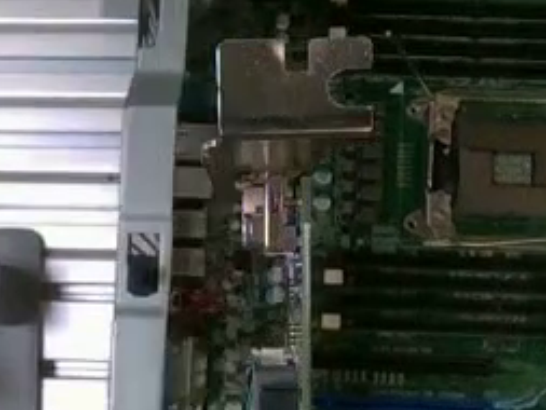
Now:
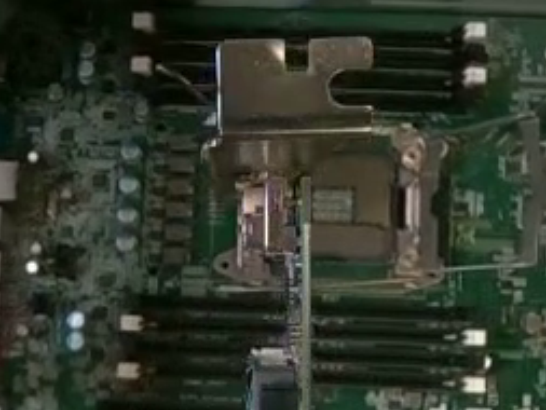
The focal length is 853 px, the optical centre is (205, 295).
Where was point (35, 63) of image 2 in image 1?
[228, 35]
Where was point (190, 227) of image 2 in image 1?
[381, 189]
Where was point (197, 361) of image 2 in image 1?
[388, 314]
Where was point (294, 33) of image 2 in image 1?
[474, 7]
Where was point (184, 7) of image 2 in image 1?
out of view
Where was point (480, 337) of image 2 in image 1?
out of view
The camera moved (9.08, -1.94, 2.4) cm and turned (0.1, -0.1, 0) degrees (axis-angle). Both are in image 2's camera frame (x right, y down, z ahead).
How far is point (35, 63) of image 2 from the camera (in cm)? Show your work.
Match in image 1: (228, 35)
Lens distortion: small
With the camera's turn undone = (228, 35) rotated by (-0.1, 0.1, 0) degrees = (229, 37)
Parallax in x = 229 - 35 = 194 px
Pixels from centre = 229 - 205 = 24 px
Depth = (focal length * move right - pixels from centre * move ahead) / parallax = (853 * 9.08 - 24 * 2.4) / 194 = (7745.24 - 57.6) / 194 = 7687.64 / 194 = 39.6 cm
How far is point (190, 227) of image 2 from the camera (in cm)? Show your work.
Match in image 1: (381, 189)
Lens distortion: small
With the camera's turn undone = (381, 189) rotated by (-0.1, 0.1, 0) degrees = (383, 190)
Parallax in x = 383 - 190 = 193 px
Pixels from centre = 383 - 205 = 178 px
Depth = (focal length * move right - pixels from centre * move ahead) / parallax = (853 * 9.08 - 178 * 2.4) / 193 = (7745.24 - 427.2) / 193 = 7318.04 / 193 = 37.9 cm
